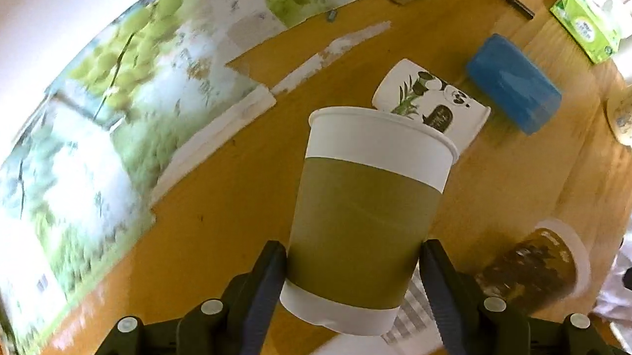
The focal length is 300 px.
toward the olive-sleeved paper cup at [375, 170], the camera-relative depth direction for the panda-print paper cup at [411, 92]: closer
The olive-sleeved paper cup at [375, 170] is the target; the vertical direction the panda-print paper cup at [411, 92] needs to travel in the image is down.
